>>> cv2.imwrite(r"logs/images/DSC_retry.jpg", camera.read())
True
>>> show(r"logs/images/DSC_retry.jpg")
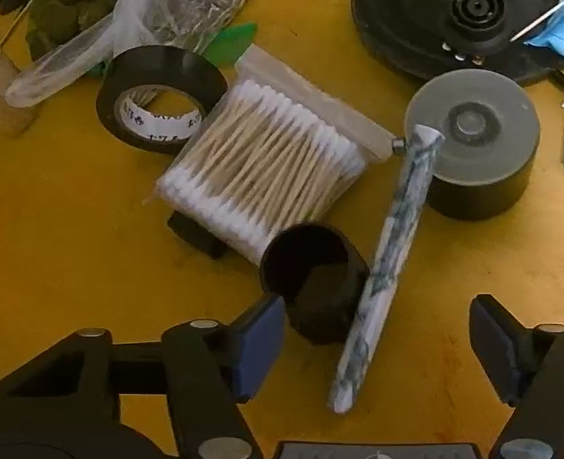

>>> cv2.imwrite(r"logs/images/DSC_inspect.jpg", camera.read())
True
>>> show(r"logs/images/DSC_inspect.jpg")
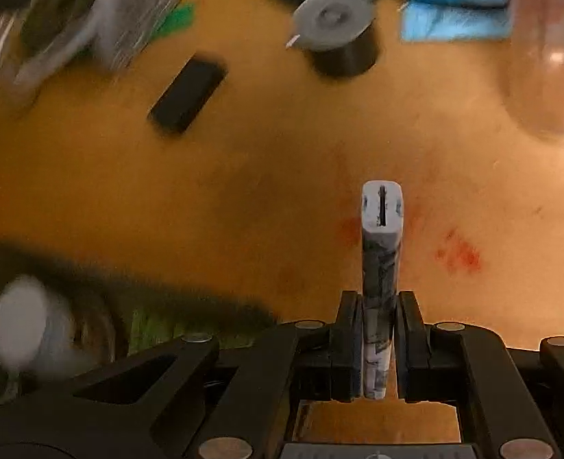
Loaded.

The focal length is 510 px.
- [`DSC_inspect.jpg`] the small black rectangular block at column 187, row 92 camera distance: 14.3 in
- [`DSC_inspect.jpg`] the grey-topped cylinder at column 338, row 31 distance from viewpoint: 12.3 in
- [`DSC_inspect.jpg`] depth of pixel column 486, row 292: 10.2 in
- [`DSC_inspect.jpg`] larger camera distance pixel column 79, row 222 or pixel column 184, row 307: pixel column 79, row 222
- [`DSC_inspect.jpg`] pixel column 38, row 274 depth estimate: 12.9 in
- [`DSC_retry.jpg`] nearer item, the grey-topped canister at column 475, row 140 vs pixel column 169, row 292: the grey-topped canister at column 475, row 140
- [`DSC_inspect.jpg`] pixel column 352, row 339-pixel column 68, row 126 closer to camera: pixel column 352, row 339
